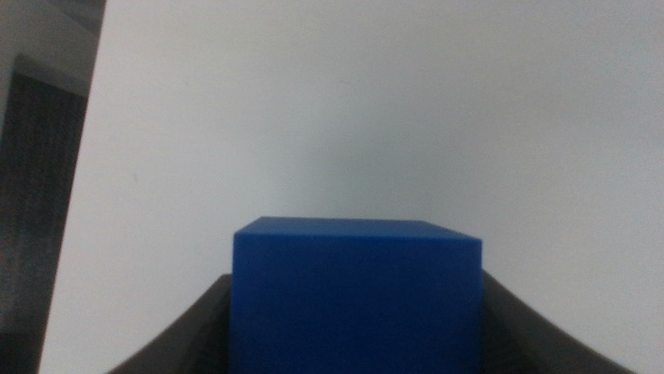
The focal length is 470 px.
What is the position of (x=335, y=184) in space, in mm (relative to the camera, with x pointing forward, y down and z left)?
(181, -1, -2)

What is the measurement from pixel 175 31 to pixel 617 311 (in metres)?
0.207

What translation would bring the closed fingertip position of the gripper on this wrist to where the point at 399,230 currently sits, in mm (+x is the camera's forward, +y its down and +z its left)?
(6, -20, -14)

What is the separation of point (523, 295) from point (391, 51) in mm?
110

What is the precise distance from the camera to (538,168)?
0.619ft

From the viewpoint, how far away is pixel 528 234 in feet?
0.619

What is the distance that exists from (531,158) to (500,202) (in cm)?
2.2

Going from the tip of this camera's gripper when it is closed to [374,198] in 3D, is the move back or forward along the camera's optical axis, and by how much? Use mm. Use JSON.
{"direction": "forward", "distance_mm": 63}

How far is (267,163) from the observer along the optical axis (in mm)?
180

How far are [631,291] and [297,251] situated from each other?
16.1 cm

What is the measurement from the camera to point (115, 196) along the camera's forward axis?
0.579 feet

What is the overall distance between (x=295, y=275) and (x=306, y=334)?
0.042 ft

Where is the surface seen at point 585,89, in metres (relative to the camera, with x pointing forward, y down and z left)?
(0.190, -0.039, -0.102)

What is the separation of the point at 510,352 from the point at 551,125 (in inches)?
5.14

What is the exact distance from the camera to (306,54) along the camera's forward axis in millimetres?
181

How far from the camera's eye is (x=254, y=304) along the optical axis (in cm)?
10.2

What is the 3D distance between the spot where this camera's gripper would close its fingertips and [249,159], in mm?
82

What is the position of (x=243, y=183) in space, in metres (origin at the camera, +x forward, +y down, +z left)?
(0.179, -0.001, 0.034)

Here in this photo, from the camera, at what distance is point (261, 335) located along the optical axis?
102mm

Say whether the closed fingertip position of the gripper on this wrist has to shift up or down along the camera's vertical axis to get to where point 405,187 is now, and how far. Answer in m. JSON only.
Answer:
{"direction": "up", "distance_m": 0.031}

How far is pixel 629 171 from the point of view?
0.632 ft

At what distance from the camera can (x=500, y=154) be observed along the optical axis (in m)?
0.187
